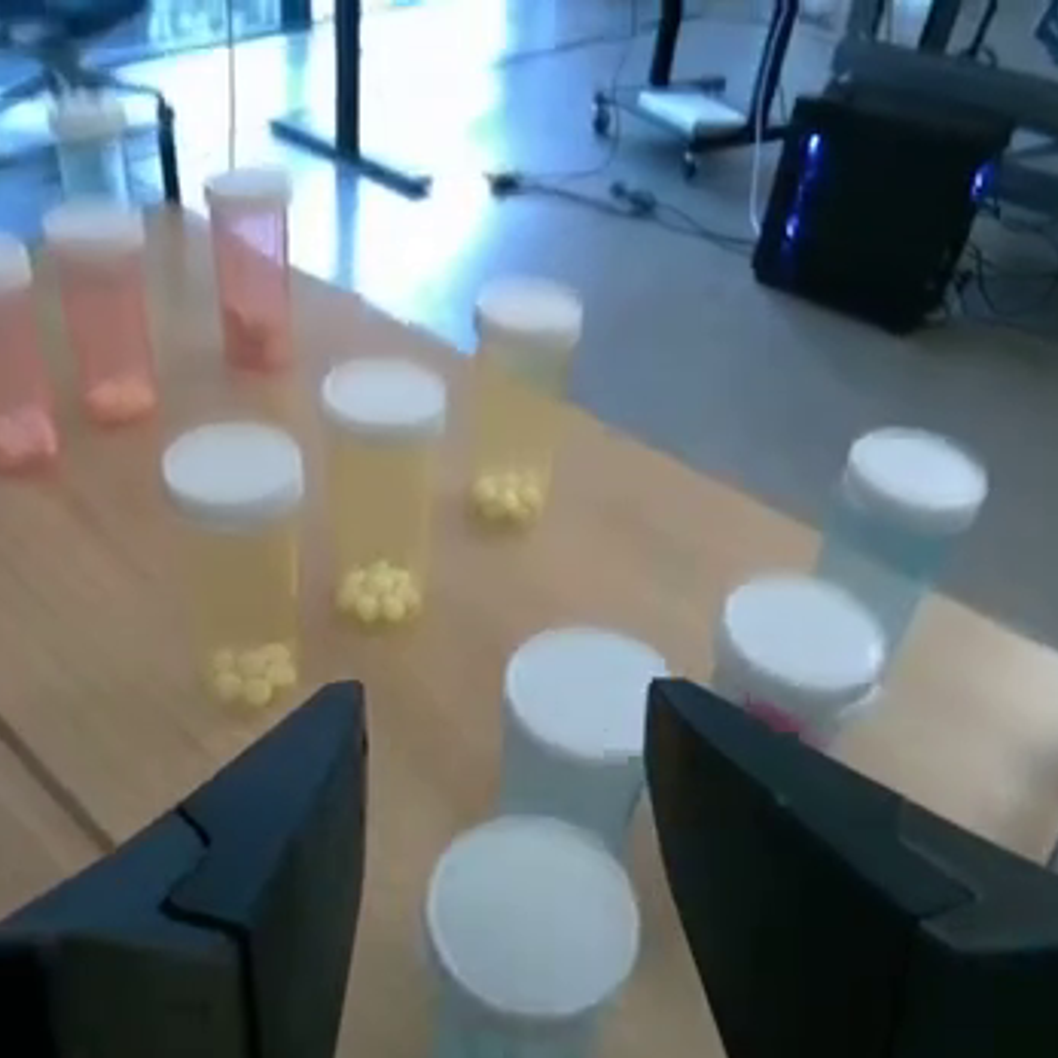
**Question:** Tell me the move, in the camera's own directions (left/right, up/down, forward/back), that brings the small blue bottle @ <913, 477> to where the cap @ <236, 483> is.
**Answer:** Left by 13 centimeters; down by 0 centimeters; back by 1 centimeter

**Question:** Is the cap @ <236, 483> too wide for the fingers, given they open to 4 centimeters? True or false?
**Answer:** False

